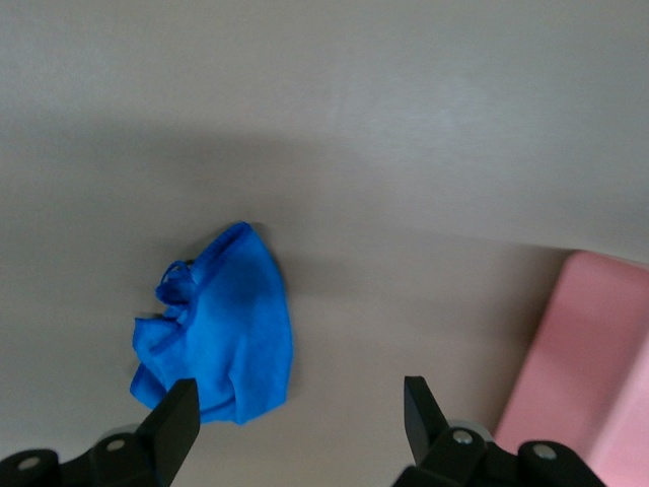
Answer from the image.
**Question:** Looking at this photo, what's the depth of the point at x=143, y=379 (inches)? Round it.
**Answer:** Maybe 12 in.

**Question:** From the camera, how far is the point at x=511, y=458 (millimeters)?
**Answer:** It's roughly 105 mm from the lens.

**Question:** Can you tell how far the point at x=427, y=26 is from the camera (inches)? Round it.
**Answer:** The camera is 10 in from the point at x=427, y=26.

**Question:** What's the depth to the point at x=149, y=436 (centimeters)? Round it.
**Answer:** I'd say 11 cm.

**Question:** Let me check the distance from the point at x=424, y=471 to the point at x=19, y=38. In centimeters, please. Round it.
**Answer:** Straight line: 34 cm.

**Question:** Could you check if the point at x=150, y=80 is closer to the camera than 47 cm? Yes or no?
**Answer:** yes

